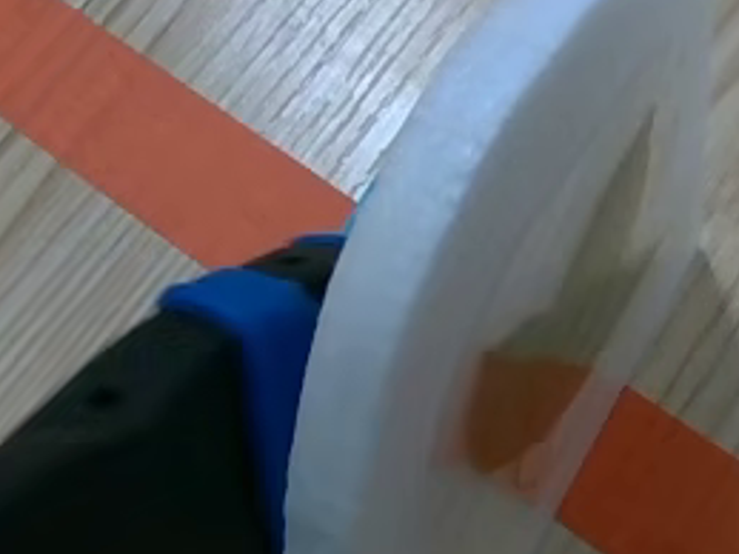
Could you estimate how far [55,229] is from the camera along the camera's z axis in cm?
17.8

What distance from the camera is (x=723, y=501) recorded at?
0.143 m

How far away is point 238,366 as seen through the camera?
0.105 metres

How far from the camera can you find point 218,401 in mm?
103

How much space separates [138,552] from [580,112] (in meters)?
0.050

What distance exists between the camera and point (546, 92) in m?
0.081

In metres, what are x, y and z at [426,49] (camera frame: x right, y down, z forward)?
(0.009, -0.035, 0.173)

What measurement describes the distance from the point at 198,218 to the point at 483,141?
0.100 metres

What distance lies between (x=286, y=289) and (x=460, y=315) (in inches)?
1.20

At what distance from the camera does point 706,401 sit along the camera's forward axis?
14.8cm

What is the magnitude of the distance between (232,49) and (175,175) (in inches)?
0.86

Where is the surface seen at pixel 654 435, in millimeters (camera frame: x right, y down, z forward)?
(38, 21, 148)

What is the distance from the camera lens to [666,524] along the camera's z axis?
0.144 m

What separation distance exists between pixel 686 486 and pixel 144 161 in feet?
0.307

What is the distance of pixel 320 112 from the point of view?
0.569 ft

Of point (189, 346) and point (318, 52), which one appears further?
point (318, 52)

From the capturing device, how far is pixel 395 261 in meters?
0.078

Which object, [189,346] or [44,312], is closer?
[189,346]

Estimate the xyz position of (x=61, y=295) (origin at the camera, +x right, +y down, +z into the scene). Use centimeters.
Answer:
(-4.4, 0.3, 17.4)
